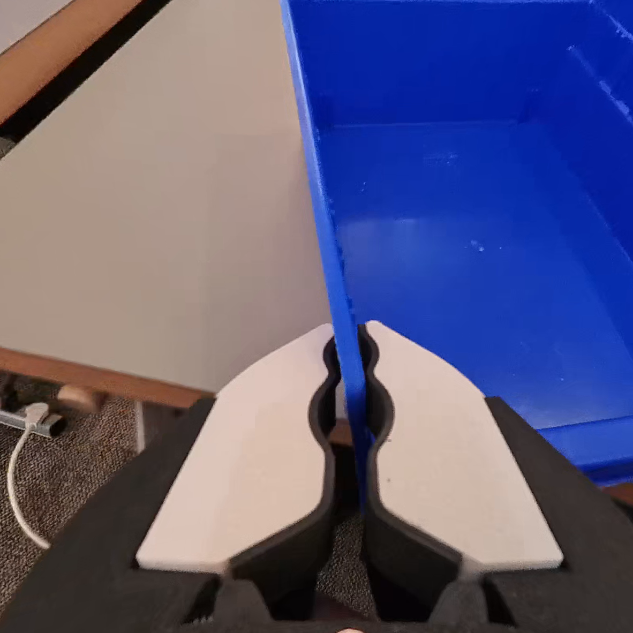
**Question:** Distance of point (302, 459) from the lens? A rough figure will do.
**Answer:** 8 centimeters

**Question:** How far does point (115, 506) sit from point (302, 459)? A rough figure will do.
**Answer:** 3 centimeters

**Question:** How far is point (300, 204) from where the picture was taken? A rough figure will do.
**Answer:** 29 centimeters

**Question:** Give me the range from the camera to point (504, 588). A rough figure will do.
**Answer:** 5 centimeters

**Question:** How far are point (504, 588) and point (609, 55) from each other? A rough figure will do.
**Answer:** 33 centimeters

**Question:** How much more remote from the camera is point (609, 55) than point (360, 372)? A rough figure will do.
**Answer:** 16 centimeters

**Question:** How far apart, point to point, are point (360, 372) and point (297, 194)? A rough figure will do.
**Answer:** 20 centimeters

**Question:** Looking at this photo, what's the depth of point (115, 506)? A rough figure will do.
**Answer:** 7 centimeters

